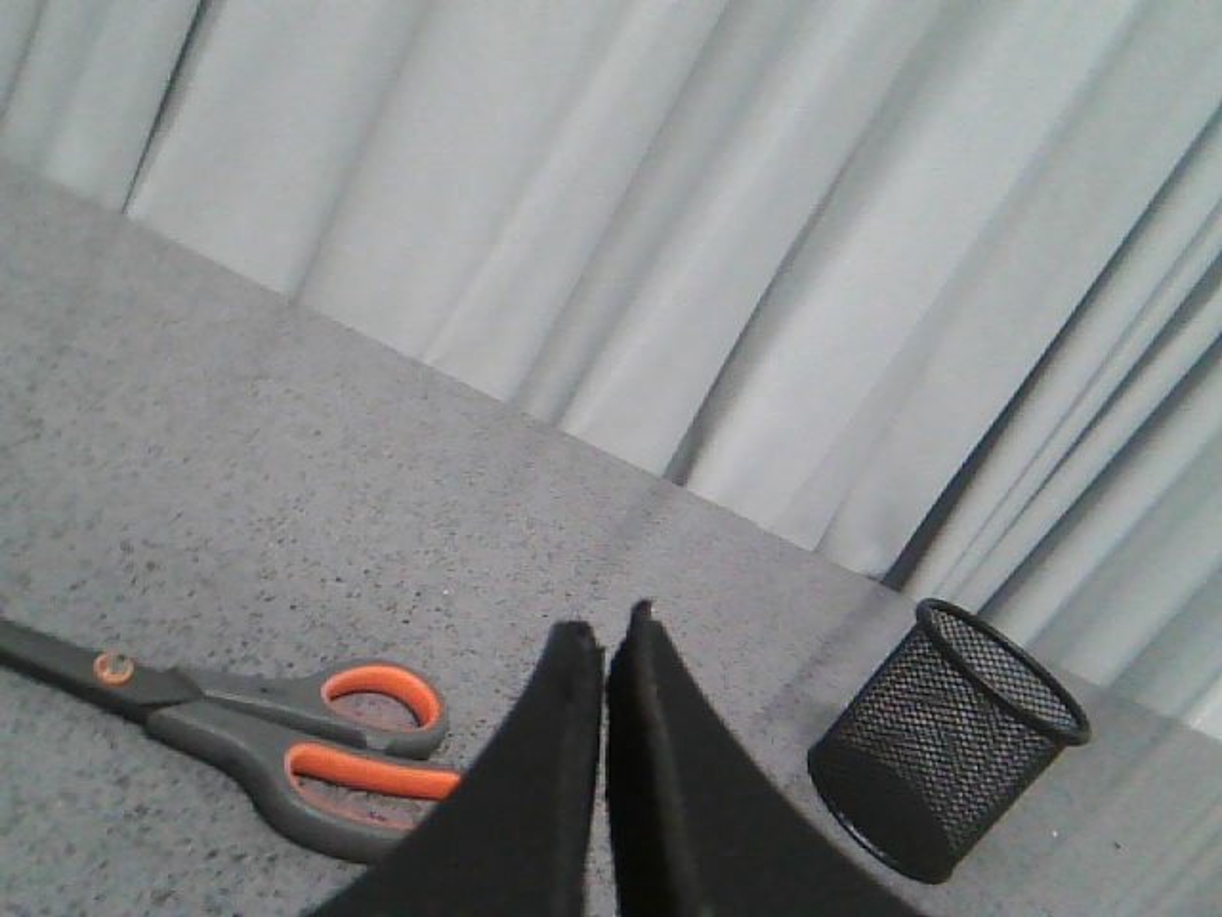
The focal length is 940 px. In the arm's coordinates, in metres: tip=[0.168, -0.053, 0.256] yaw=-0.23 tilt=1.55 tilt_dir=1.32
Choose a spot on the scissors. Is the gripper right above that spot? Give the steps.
Scissors: at (273, 734)
Spot straight below the gripper: below the image
Gap right in the image ≈ -0.021 m
Gap up in the image ≈ 0.129 m
Image right, in the arm's axes = (cos(yaw), sin(yaw)) = (cos(-0.23), sin(-0.23)) = (0.974, -0.228)
Image up, in the arm's axes = (-sin(yaw), cos(yaw)) = (0.228, 0.974)
Move = gap right · image right + gap up · image up = -0.021 · (0.974, -0.228) + 0.129 · (0.228, 0.974) = (0.009, 0.130) m
Goal = tip + move = (0.168, -0.053) + (0.009, 0.130) = (0.177, 0.077) m
Distance to move = √(0.009² + 0.130²) = 0.130 m
Lined up (within 0.02 m)? 0.130 ≥ 0.02, so no
